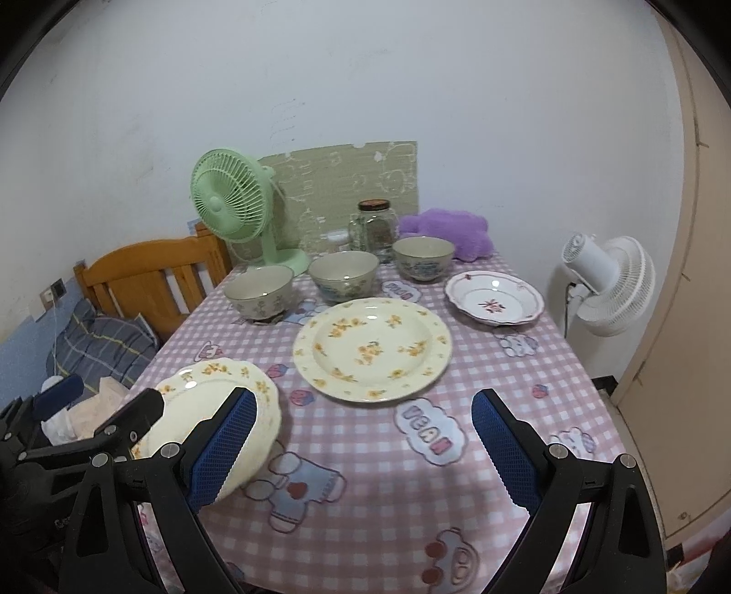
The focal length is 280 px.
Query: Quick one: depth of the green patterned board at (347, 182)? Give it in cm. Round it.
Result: 65 cm.
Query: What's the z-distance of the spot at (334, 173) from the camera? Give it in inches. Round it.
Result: 25 in.
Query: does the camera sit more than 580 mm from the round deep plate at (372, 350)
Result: No.
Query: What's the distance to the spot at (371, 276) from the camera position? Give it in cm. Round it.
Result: 46 cm.
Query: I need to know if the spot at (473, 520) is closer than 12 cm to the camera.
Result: No.
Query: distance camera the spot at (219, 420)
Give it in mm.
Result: 86 mm.
